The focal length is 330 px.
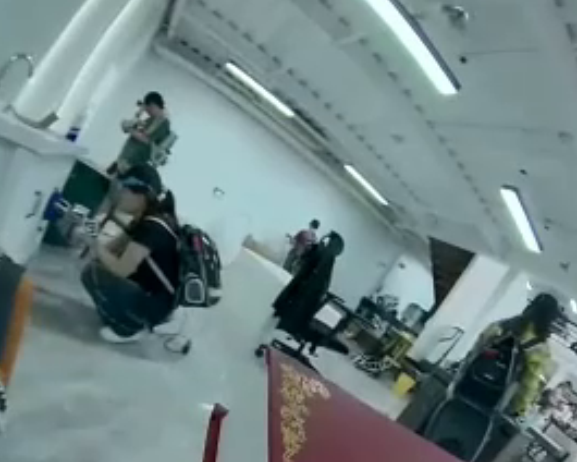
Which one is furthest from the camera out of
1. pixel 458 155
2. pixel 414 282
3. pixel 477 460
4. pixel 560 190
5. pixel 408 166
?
pixel 414 282

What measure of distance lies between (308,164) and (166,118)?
2.797 metres

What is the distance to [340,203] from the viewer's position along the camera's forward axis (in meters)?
6.056

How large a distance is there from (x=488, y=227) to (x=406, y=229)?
5.594 ft

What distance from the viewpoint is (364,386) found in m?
3.225

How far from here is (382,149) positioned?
5.008 meters

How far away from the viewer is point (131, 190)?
1.548 meters

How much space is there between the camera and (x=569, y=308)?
375.4cm

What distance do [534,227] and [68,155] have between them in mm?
4133

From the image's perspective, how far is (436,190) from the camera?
4.892 metres

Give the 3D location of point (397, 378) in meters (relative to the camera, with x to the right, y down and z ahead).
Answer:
(1.501, 1.929, 4.001)

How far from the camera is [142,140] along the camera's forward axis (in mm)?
3584

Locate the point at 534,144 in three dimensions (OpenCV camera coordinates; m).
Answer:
(2.131, -0.930, 2.668)

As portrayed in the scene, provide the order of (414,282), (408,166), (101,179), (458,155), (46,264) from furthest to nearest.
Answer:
(414,282), (408,166), (458,155), (101,179), (46,264)

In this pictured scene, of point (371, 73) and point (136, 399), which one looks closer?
point (136, 399)

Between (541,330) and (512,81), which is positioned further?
(512,81)

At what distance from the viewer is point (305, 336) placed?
2.303 m

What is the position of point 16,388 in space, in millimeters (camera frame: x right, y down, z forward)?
(-939, 439, 858)

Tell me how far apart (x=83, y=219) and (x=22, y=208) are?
0.401 metres

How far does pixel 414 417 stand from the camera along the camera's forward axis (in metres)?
1.877

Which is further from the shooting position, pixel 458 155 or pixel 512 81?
pixel 458 155

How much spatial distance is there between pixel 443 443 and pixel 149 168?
2.066 meters

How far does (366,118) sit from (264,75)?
155.1cm
